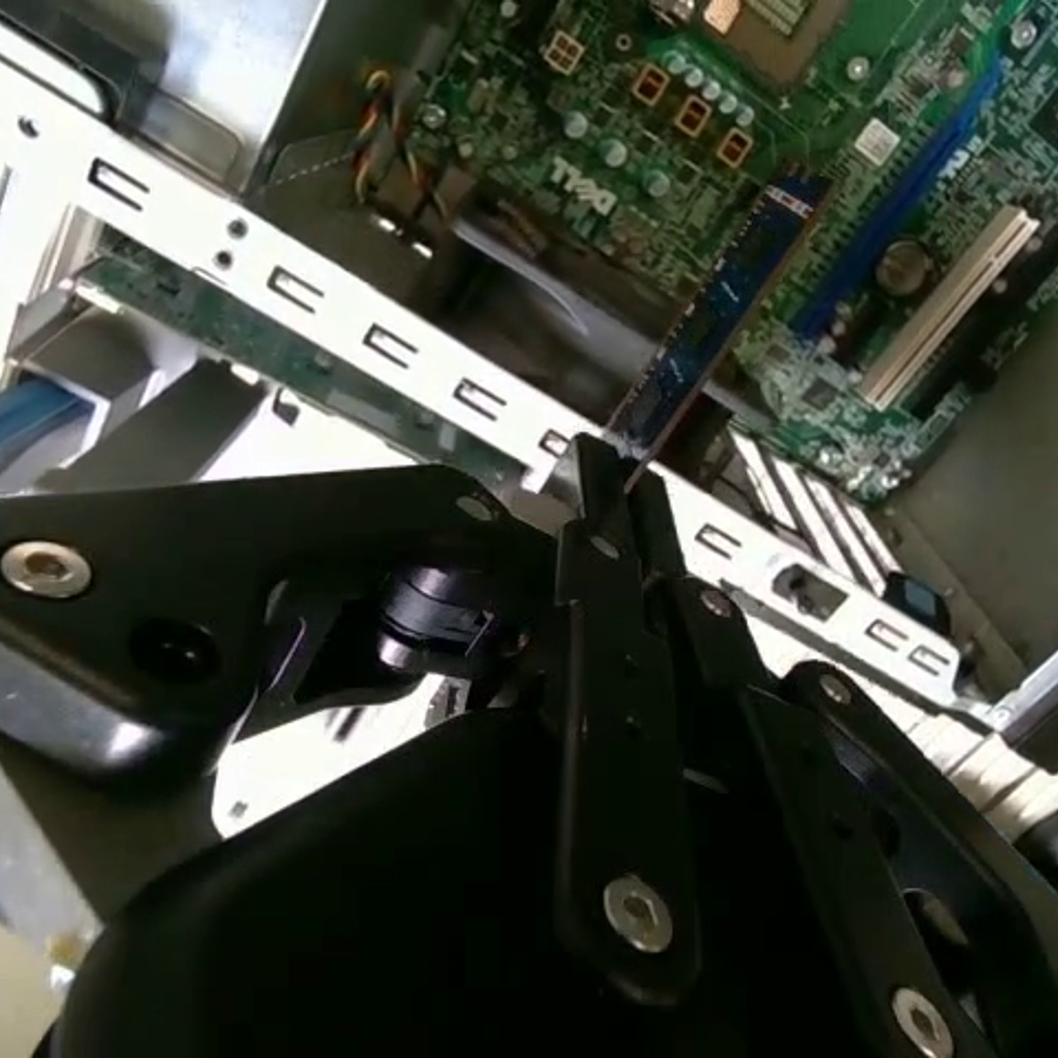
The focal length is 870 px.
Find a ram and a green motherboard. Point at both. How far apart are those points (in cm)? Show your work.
Ram: pixel (717, 309), depth ≈ 14.5 cm
Green motherboard: pixel (968, 135), depth ≈ 31.1 cm
Difference across the image ≈ 15.9 cm
Depth difference = 31.1 - 14.5 = 16.6 cm
Straight-line distance = √(difference across the image² + depth difference²) = √(15.9² + 16.6²) = 23.0 cm
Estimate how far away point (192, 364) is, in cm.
34.8
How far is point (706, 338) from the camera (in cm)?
14.6
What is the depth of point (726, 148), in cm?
31.0
